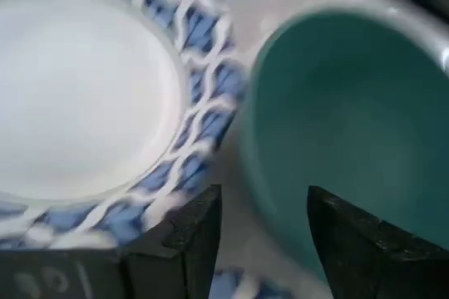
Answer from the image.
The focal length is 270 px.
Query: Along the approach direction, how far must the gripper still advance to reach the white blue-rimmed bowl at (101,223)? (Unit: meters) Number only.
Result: 0.008
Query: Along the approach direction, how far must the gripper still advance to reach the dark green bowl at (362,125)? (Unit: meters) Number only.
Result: 0.099
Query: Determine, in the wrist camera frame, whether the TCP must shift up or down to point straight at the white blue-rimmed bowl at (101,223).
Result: down
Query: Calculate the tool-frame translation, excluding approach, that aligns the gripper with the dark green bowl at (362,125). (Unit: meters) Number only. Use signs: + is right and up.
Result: [+0.083, +0.002]
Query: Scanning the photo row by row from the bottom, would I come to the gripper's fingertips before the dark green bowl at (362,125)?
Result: yes
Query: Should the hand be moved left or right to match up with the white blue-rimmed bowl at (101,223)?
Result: left
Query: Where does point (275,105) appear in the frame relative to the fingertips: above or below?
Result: above
